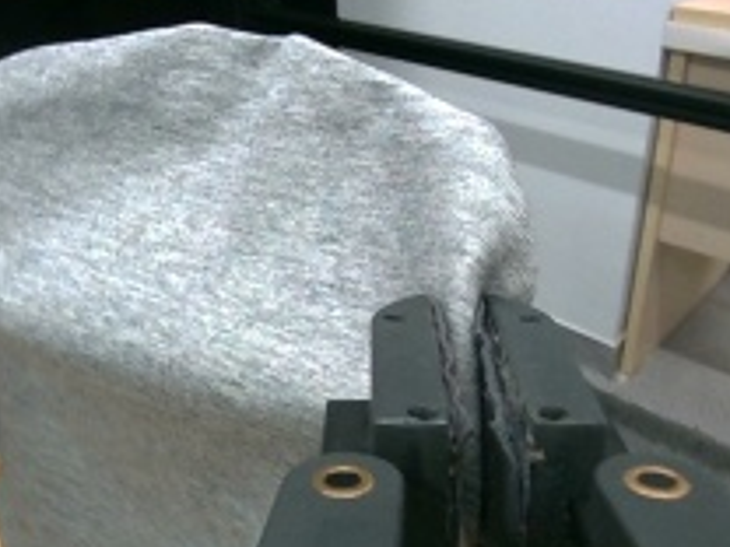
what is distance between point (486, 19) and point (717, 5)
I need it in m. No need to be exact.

0.4 metres.

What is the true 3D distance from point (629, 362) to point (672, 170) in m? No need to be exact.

0.4 metres.

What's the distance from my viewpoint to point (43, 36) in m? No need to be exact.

1.4 metres.

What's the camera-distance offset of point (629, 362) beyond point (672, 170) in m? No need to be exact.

0.2 metres.

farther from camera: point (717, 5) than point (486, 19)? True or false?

False.

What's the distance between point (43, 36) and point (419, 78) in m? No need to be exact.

0.7 metres.

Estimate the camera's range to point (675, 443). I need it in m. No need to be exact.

1.4 metres.

